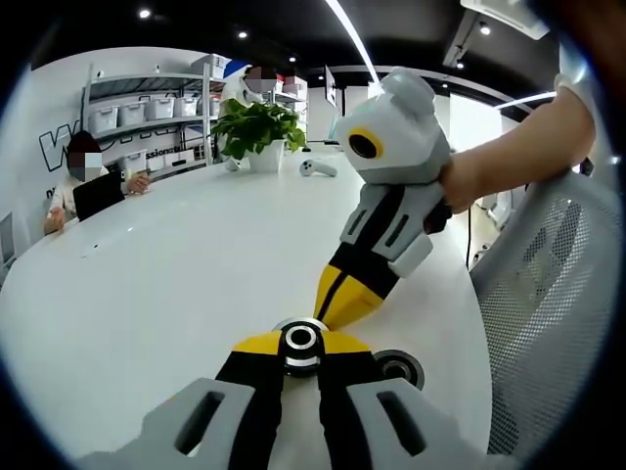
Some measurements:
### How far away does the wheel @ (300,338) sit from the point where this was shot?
4.9 in

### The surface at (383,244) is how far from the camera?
5.2 in

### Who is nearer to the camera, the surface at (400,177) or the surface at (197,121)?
the surface at (400,177)

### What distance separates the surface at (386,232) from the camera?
5.3 in

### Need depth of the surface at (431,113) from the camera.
4.1 in

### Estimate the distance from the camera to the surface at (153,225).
12.9 in

